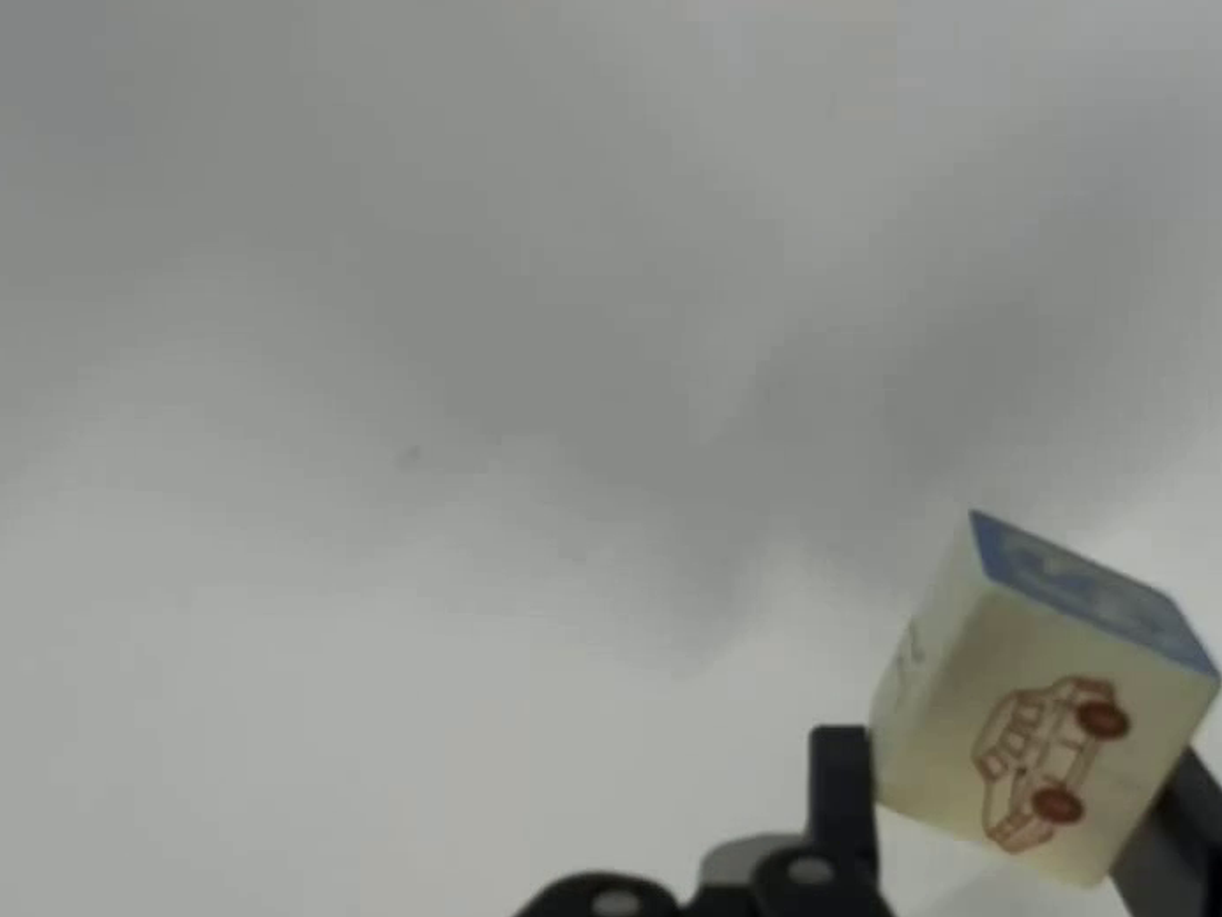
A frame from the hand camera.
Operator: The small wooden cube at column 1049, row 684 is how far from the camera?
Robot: Around 14.8 centimetres.
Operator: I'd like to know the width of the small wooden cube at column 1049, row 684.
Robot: Around 3.6 centimetres, I'd say.
